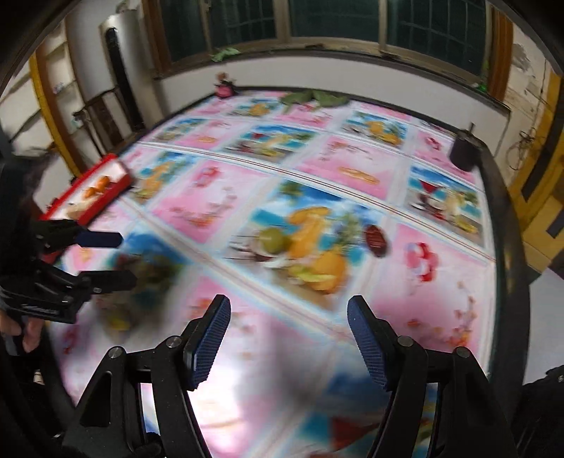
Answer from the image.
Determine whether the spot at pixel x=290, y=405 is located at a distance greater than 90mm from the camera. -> Yes.
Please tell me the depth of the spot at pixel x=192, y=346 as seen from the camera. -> The camera is 7.1cm from the spot at pixel x=192, y=346.
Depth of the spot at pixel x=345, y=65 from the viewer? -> The camera is 86.2cm from the spot at pixel x=345, y=65.
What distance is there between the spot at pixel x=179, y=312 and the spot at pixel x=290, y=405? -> ~12.5cm
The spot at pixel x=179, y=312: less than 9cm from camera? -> No.
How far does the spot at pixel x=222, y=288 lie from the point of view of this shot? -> About 18.7cm from the camera.
